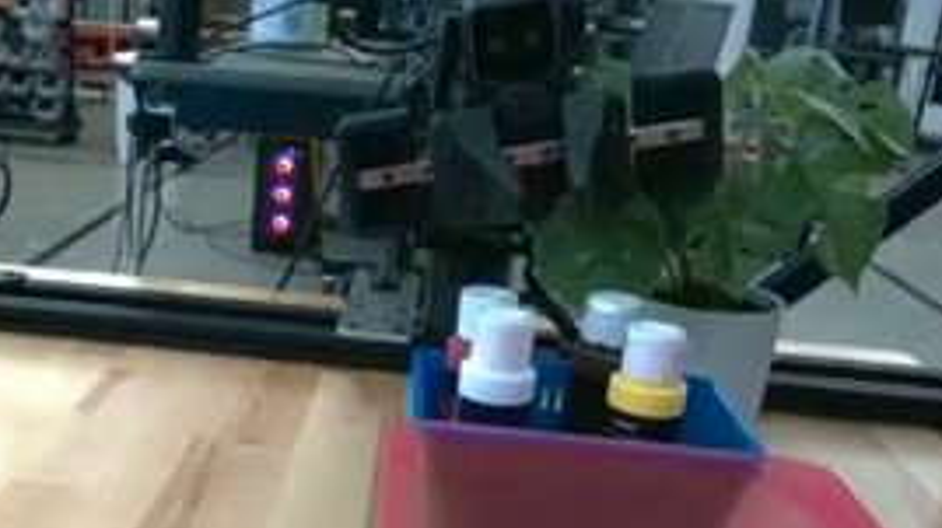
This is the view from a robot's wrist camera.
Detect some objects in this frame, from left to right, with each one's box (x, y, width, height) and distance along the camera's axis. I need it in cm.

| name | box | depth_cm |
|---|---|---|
| small bottle | [567, 290, 74, 144] | 58.3 |
| small bottle | [606, 322, 84, 119] | 51.0 |

